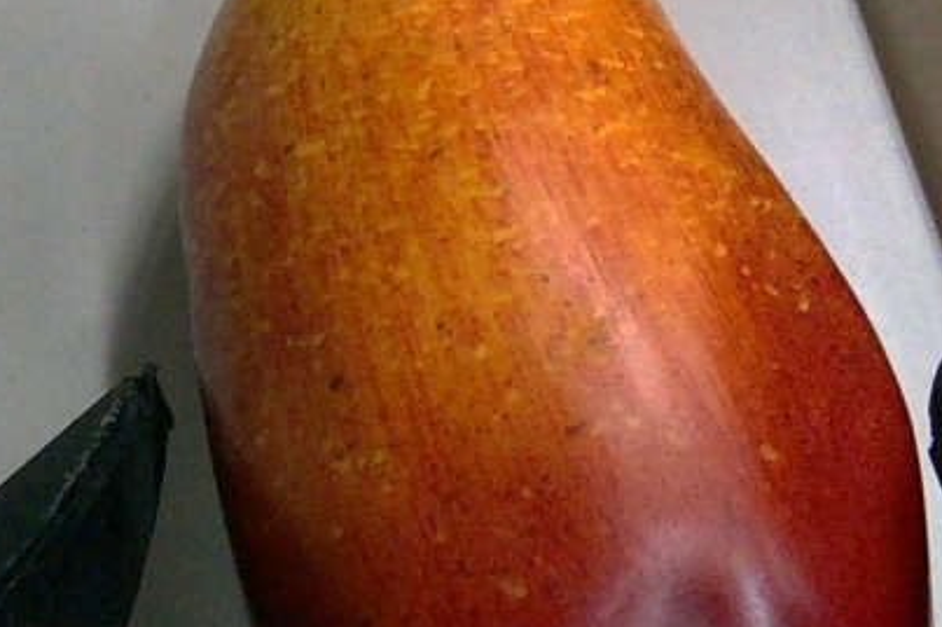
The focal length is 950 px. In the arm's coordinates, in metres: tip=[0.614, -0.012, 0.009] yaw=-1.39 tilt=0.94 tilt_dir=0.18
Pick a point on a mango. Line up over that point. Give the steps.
Mango: at (531, 305)
Spot straight below the gripper: (542, 397)
Offset right in the picture ≈ -0.003 m
Offset up in the picture ≈ 0.002 m
Picture right, in the arm's axes = (cos(yaw), sin(yaw)) = (cos(-1.39), sin(-1.39)) = (0.180, -0.984)
Picture up, in the arm's axes = (-sin(yaw), cos(yaw)) = (0.984, 0.180)
Move = offset right * picture right + offset up * picture up = -0.003 * (0.180, -0.984) + 0.002 * (0.984, 0.180) = (0.001, 0.003) m
Target = tip + move = (0.614, -0.012) + (0.001, 0.003) = (0.615, -0.009) m
Distance to move = sqrt(0.001^2 + 0.003^2) = 0.003 m
Lined up before the move (within 0.02 m)? 0.003 < 0.02, so yes
